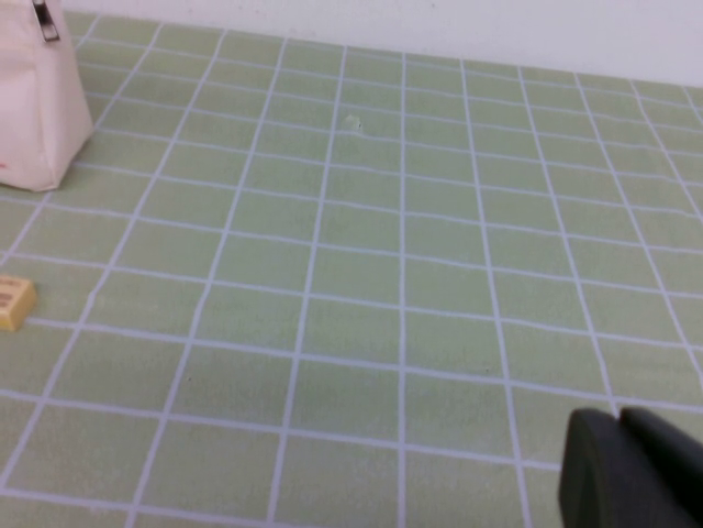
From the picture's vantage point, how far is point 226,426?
0.248m

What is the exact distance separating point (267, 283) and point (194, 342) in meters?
0.046

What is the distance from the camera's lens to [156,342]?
27.1 centimetres

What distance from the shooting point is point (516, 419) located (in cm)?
27.1

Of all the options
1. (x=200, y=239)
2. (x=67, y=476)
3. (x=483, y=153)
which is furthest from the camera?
(x=483, y=153)

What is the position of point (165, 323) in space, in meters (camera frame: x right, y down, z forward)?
(-0.077, 0.019, 0.278)

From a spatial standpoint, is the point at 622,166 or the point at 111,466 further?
the point at 622,166

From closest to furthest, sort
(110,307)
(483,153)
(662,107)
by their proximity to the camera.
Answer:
1. (110,307)
2. (483,153)
3. (662,107)

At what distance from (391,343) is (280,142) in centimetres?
15.6

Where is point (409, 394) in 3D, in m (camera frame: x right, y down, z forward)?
(0.024, 0.047, 0.272)

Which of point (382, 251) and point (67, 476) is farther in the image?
point (382, 251)

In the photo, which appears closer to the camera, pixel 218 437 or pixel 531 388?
pixel 218 437

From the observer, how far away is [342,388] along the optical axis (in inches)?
10.56

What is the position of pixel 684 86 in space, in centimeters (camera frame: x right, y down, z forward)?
(25.9, -14.8, 51.8)

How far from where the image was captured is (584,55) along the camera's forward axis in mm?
504

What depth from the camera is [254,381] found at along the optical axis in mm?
264

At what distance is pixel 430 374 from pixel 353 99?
22.1cm

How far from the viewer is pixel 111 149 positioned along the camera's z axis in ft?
1.174

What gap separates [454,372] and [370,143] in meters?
0.170

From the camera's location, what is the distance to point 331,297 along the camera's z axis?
0.996 ft

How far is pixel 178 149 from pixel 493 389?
212mm

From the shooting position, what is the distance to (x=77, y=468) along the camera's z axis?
22.9cm

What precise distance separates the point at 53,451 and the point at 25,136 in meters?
0.152
